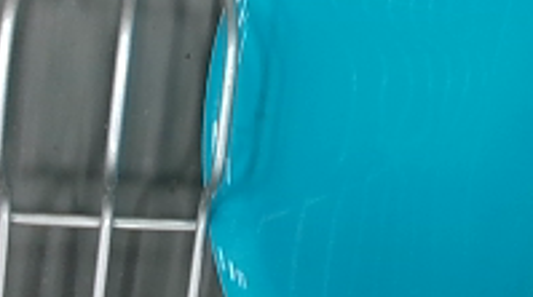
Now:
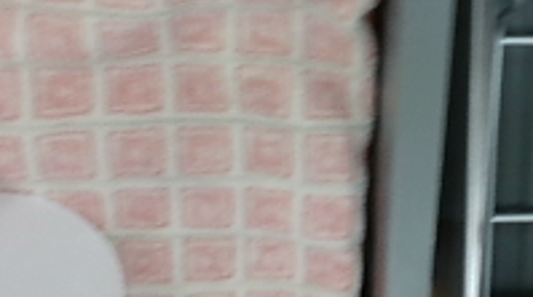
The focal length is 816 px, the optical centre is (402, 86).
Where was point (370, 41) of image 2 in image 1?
out of view
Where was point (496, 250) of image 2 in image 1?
out of view
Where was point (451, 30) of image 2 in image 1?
out of view
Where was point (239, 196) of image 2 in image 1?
out of view
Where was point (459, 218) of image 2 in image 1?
out of view
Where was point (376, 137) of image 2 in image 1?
out of view
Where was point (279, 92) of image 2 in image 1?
out of view
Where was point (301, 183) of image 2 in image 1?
out of view
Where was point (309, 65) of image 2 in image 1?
out of view
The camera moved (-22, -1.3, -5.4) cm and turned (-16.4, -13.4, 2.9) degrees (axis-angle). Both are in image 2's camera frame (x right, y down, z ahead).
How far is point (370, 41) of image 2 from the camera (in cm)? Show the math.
Match in image 1: out of view, so can't triangulate
Estimated depth ≈ 27.5 cm
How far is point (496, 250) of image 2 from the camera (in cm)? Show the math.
Match in image 1: out of view, so can't triangulate
Estimated depth ≈ 37.9 cm
